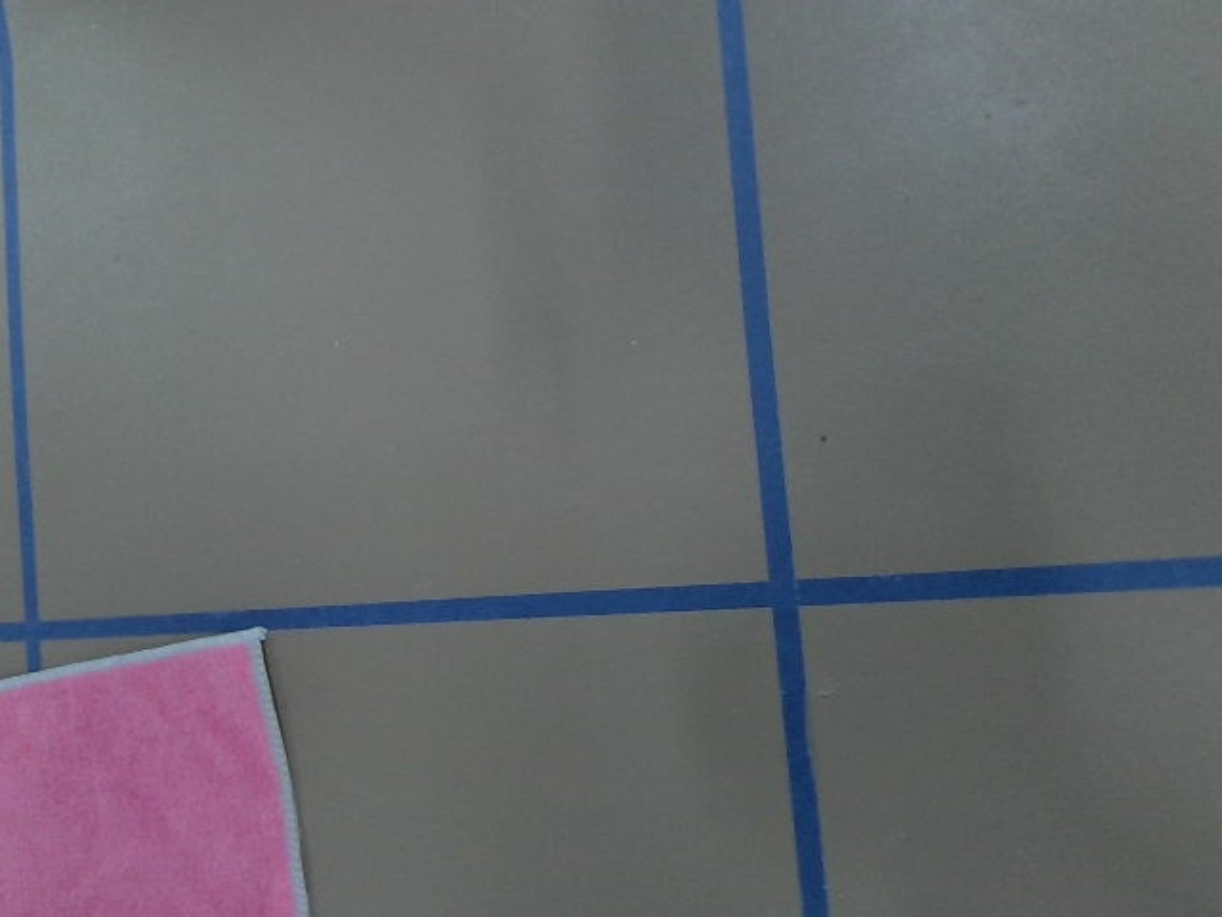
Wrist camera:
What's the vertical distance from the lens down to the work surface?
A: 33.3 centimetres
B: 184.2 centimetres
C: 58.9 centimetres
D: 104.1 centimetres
A
